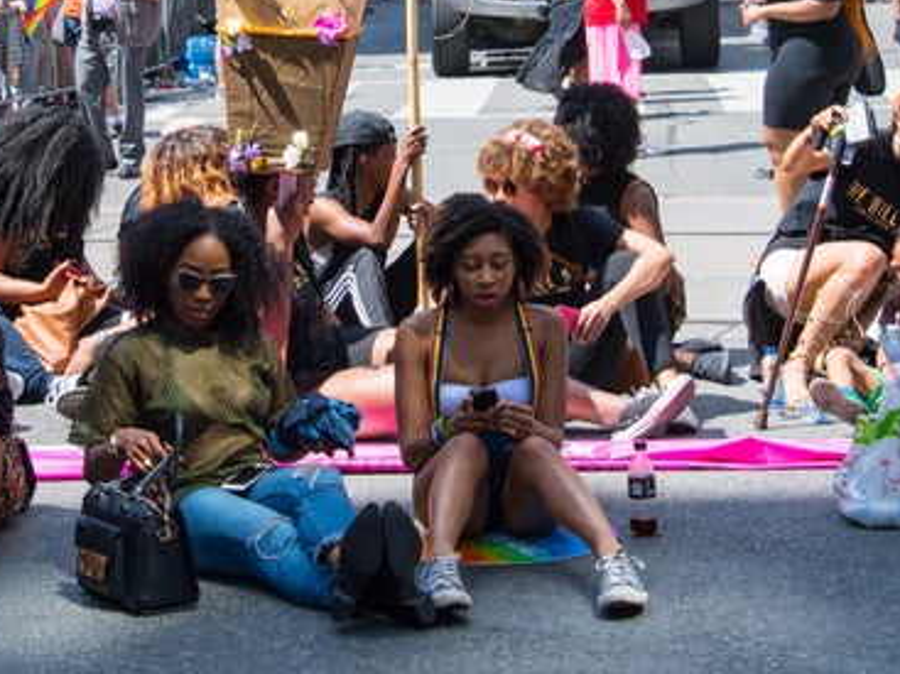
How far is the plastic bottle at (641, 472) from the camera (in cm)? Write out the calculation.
Edge pixels: (638, 441), (642, 501)
Real span ≈ 16.2 cm
Span in pixels = √((642 - 638)² + (501 - 441)²) = 60 px
Focal length ≈ 2140 px
Distance from the camera = focal length × real span / span in pixels = 2140 × 16.2 / 60 = 577.8 cm
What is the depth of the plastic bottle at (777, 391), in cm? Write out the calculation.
Edge pixels: (769, 350), (780, 410)
Real span ≈ 20.3 cm
Span in pixels = √((780 - 769)² + (410 - 350)²) = 61 px
Distance from the camera = focal length × real span / span in pixels = 2140 × 20.3 / 61 = 712.2 cm
